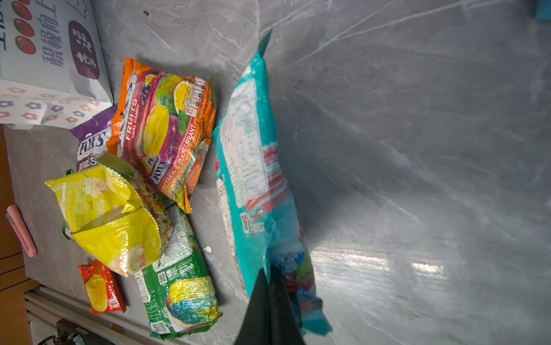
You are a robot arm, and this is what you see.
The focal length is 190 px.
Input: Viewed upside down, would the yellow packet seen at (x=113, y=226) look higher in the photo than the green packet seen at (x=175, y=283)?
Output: No.
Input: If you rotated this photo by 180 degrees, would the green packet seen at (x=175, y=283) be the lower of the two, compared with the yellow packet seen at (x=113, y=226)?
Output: No.
